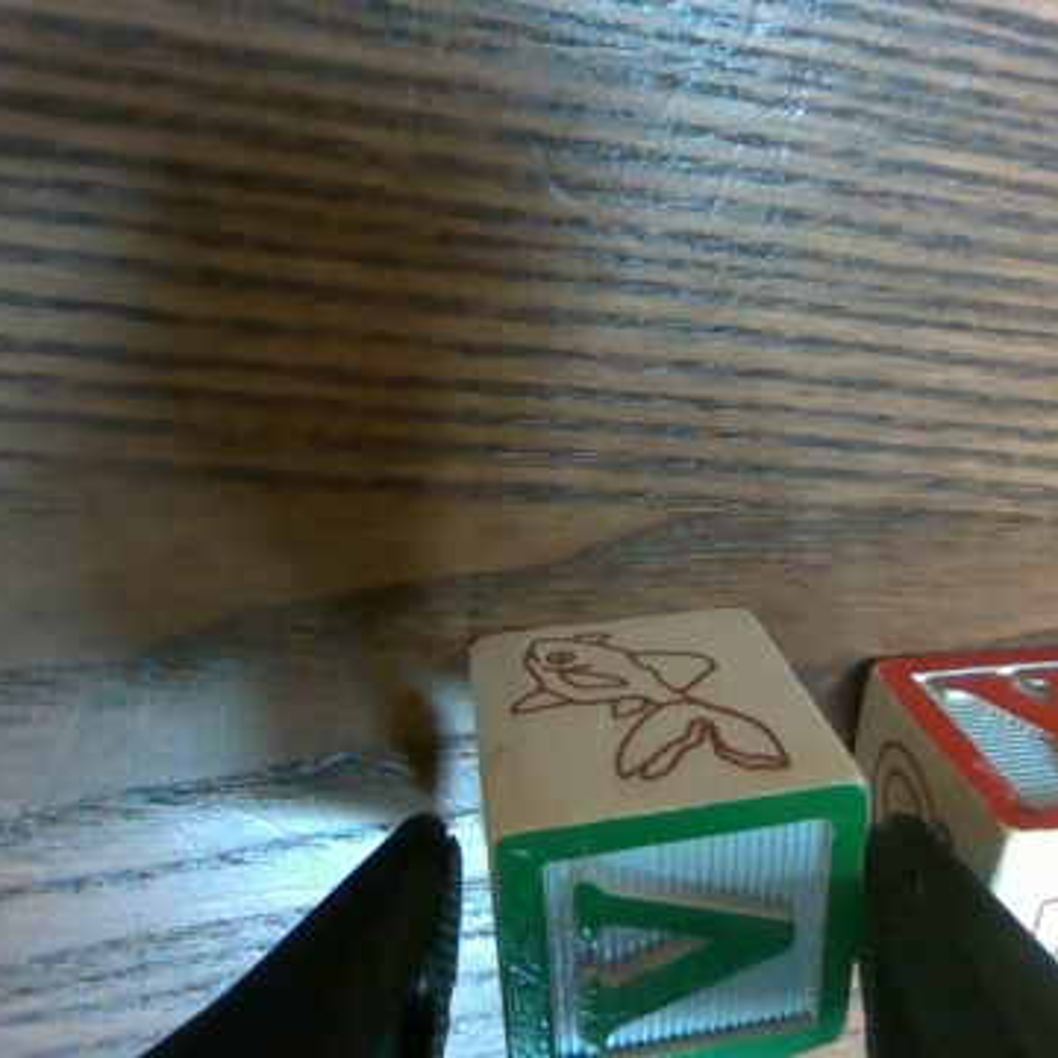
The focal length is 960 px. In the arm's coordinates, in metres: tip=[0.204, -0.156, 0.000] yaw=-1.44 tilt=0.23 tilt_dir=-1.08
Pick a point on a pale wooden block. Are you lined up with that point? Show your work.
Pale wooden block: pixel (674, 783)
Going straight down, the gripper lands at: (637, 869)
Gap right in the picture: about 0.000 m
Gap up in the picture: about 0.021 m
Picture right, in the arm's axes = (cos(yaw), sin(yaw)) = (cos(-1.44), sin(-1.44)) = (0.130, -0.991)
Picture up, in the arm's axes = (-sin(yaw), cos(yaw)) = (0.991, 0.130)
Move = gap right * picture right + gap up * picture up = 0.000 * (0.130, -0.991) + 0.021 * (0.991, 0.130) = (0.021, 0.003) m
Goal = tip + move = (0.204, -0.156) + (0.021, 0.003) = (0.225, -0.153) m
Distance to move = sqrt(0.021^2 + 0.003^2) = 0.021 m
Lined up (within 0.02 m)? 0.021 >= 0.02, so no
